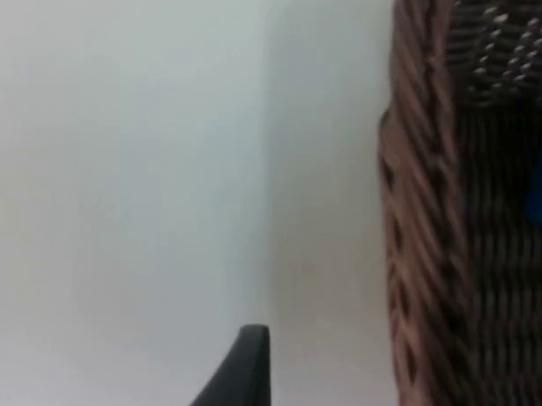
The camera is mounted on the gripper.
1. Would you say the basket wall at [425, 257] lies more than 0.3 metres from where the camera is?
no
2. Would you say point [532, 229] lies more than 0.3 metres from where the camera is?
no
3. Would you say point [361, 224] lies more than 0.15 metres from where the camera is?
yes
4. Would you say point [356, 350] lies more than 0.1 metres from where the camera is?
yes
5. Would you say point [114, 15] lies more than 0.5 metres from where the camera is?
no
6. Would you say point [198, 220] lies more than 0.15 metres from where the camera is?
yes
